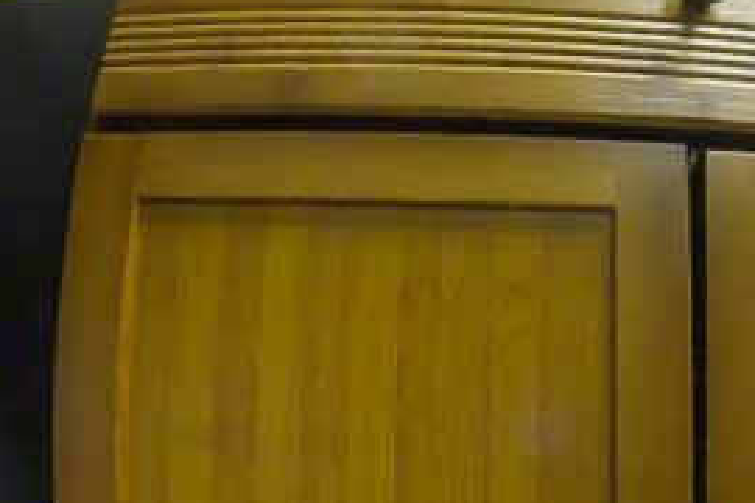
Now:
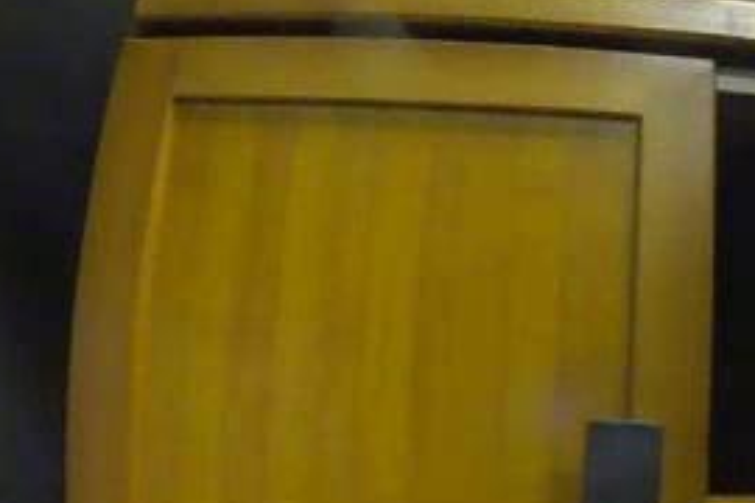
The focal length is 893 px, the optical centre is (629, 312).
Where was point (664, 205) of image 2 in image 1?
[641, 301]
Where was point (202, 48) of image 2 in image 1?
[164, 144]
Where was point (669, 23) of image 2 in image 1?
[640, 107]
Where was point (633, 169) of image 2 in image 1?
[608, 264]
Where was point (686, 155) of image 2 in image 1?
[661, 247]
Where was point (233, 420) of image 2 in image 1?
out of view
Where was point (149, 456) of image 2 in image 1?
out of view
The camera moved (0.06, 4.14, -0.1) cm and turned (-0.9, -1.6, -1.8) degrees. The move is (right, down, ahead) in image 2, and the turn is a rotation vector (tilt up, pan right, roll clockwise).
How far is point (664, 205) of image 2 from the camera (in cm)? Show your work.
In image 1: (641, 301)
Lens distortion: too large to triangulate
Depth ≈ 39.0 cm
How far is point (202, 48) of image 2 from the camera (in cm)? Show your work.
In image 1: (164, 144)
Lens distortion: too large to triangulate
Depth ≈ 36.3 cm
